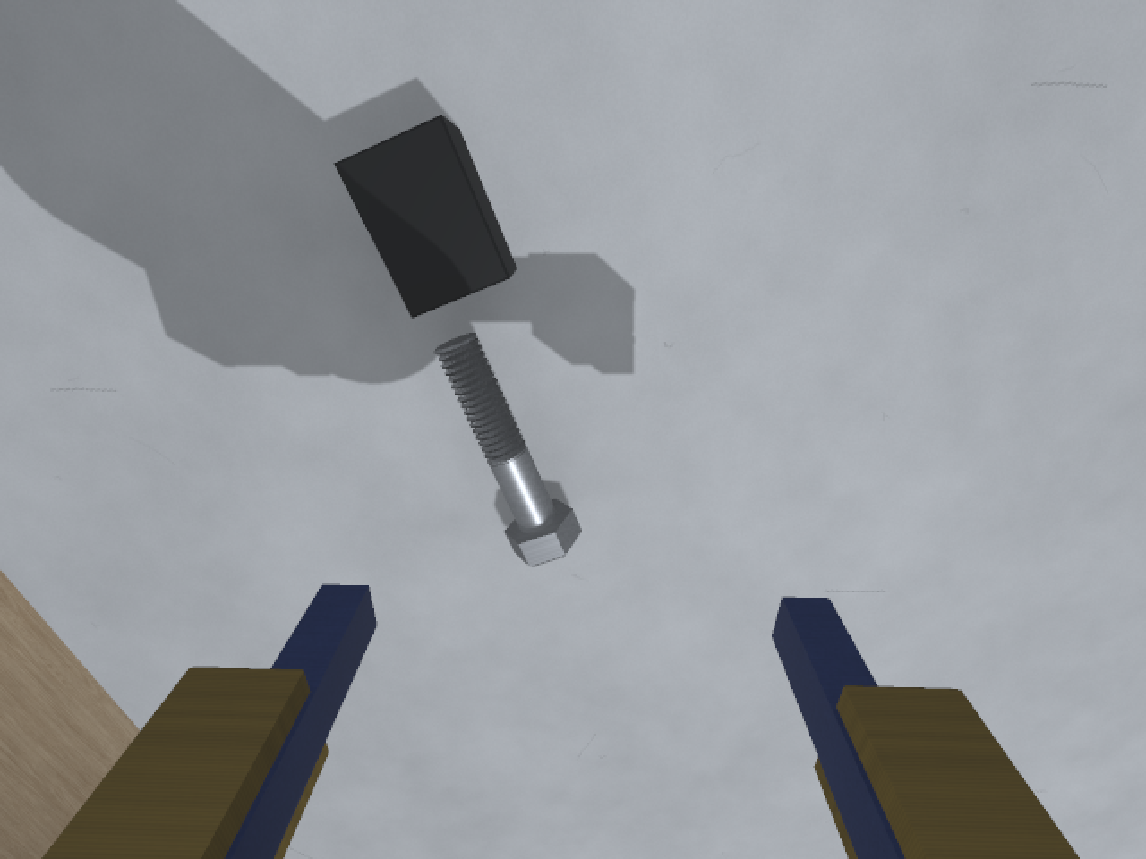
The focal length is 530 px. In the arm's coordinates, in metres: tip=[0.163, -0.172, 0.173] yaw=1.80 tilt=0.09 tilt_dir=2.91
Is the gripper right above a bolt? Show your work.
Bolt: at (509, 457)
Going straight down, the gripper lands at: (568, 450)
Offset right in the image ≈ -0.021 m
Offset up in the image ≈ 0.006 m
Image right, in the arm's axes = (cos(yaw), sin(yaw)) = (cos(1.80), sin(1.80)) = (-0.227, 0.974)
Image up, in the arm's axes = (-sin(yaw), cos(yaw)) = (-0.974, -0.227)
Move = offset right × image right + offset up × image up = -0.021 × (-0.227, 0.974) + 0.006 × (-0.974, -0.227) = (-0.001, -0.022) m
Goal = tip + move = (0.163, -0.172) + (-0.001, -0.022) = (0.162, -0.194) m
Length of the move = √((-0.001)² + (-0.022)²) = 0.022 m
Lined up (within 0.02 m)? 0.022 ≥ 0.02, so no
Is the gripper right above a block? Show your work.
Block: at (428, 215)
Going straight down, the gripper lands at: (568, 450)
Offset right in the image ≈ -0.041 m
Offset up in the image ≈ 0.085 m
Image right, in the arm's axes = (cos(yaw), sin(yaw)) = (cos(1.80), sin(1.80)) = (-0.227, 0.974)
Image up, in the arm's axes = (-sin(yaw), cos(yaw)) = (-0.974, -0.227)
Move = offset right × image right + offset up × image up = -0.041 × (-0.227, 0.974) + 0.085 × (-0.974, -0.227) = (-0.073, -0.059) m
Goal = tip + move = (0.163, -0.172) + (-0.073, -0.059) = (0.090, -0.231) m
Length of the move = √((-0.073)² + (-0.059)²) = 0.094 m
Lined up (within 0.02 m)? 0.094 ≥ 0.02, so no
